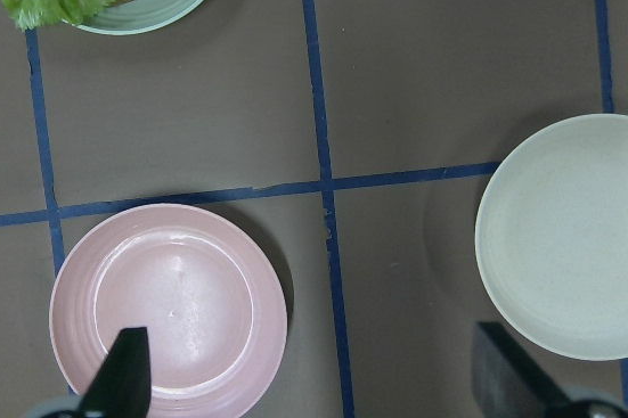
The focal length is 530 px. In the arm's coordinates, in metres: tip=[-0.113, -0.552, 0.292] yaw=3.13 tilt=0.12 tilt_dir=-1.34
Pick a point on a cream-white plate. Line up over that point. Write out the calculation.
Cream-white plate: pixel (560, 236)
Where the gripper would land: (294, 214)
Gap right in the picture ≈ 0.225 m
Gap up in the picture ≈ -0.020 m
Picture right, in the arm's axes = (cos(yaw), sin(yaw)) = (cos(3.13), sin(3.13)) = (-1.000, 0.012)
Picture up, in the arm's axes = (-sin(yaw), cos(yaw)) = (-0.012, -1.000)
Move = gap right × picture right + gap up × picture up = 0.225 × (-1.000, 0.012) + (-0.020) × (-0.012, -1.000) = (-0.225, 0.023) m
New position = tip + move = (-0.113, -0.552) + (-0.225, 0.023) = (-0.338, -0.529) m
Length of the move = √((-0.225)² + 0.023²) = 0.226 m
Lined up before moving (within 0.02 m)? 0.226 ≥ 0.02, so no
